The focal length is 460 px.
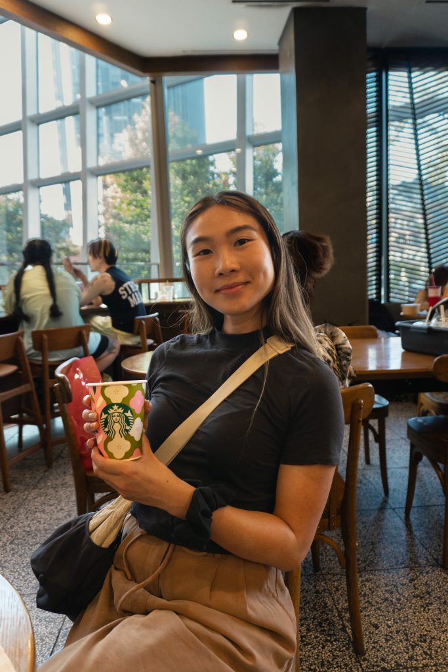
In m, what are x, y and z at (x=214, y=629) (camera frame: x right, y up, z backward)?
(-0.02, -0.50, -0.80)

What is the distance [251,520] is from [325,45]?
15.7 feet

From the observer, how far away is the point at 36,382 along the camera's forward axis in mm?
3834

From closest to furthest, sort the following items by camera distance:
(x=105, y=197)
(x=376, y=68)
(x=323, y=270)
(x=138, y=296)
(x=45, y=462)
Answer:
(x=323, y=270), (x=45, y=462), (x=138, y=296), (x=376, y=68), (x=105, y=197)

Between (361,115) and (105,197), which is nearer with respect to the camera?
(361,115)

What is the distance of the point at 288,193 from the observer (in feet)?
16.2

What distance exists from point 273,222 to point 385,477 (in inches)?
84.2

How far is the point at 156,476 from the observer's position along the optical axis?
810 mm

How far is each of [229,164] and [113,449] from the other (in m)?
6.63

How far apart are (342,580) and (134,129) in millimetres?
7162

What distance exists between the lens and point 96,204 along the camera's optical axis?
7.90 m

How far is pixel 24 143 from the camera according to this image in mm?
8680

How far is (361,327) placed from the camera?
10.6 feet

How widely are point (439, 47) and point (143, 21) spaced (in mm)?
3282

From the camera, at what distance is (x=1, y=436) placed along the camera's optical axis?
288 cm

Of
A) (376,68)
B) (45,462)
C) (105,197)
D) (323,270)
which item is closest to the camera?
(323,270)

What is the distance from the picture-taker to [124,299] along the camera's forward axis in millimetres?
4215

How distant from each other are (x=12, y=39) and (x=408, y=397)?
9.52 metres

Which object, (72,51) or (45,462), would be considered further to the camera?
(72,51)

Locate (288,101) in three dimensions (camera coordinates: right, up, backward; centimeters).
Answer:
(66, 240, -475)

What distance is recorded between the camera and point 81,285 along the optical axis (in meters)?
5.48

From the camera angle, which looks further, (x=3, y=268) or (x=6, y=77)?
(x=6, y=77)

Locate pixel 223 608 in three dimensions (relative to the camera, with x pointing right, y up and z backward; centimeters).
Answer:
(0, -49, -83)
